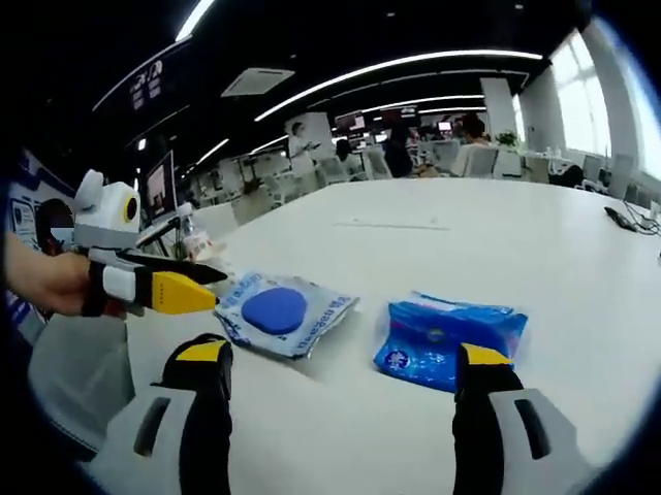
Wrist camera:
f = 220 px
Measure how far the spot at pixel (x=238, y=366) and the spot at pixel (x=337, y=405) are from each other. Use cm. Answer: around 12.7 cm
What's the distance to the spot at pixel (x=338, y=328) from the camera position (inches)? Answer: around 9.4 in
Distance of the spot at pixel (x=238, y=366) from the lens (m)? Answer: around 0.205 m
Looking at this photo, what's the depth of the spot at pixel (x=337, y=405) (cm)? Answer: around 15.2 cm
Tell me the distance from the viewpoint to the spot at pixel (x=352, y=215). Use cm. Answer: around 61.6 cm
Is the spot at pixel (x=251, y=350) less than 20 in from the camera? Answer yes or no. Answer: yes
